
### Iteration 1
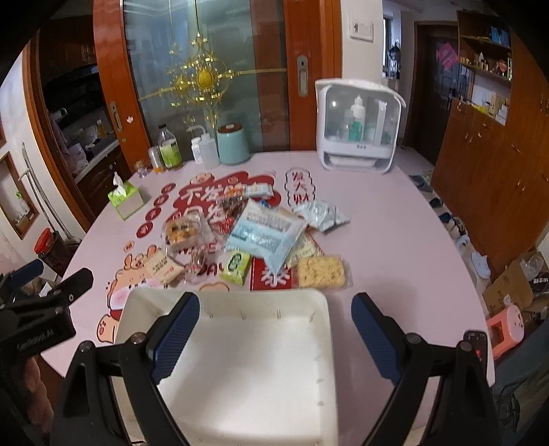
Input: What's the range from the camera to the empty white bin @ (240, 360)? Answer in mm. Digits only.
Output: 285

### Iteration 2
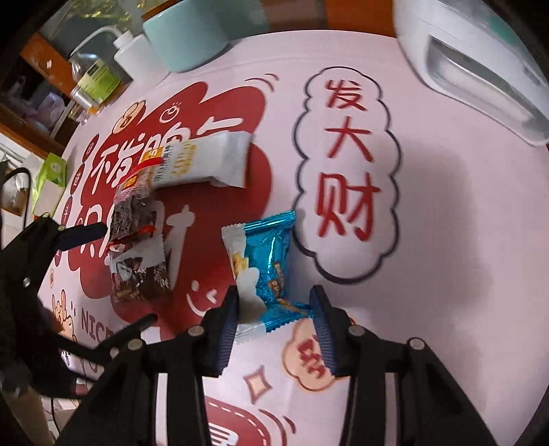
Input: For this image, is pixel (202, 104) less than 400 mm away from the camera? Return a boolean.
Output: True
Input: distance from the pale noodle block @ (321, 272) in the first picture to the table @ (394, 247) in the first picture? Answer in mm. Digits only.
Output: 202
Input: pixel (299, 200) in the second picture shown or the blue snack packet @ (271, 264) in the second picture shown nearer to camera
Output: blue snack packet @ (271, 264) in the second picture shown
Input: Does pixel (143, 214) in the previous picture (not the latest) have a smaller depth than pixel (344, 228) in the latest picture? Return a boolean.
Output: False
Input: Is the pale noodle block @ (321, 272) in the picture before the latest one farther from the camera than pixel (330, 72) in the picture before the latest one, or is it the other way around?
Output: pixel (330, 72) in the picture before the latest one
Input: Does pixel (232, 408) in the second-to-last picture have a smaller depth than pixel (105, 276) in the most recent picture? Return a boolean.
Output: False
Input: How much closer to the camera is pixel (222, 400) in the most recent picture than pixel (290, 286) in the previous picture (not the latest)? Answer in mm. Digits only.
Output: 258
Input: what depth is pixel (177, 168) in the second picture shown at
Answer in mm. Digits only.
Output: 151
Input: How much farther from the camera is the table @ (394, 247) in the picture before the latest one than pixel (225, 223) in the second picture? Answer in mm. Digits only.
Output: 270
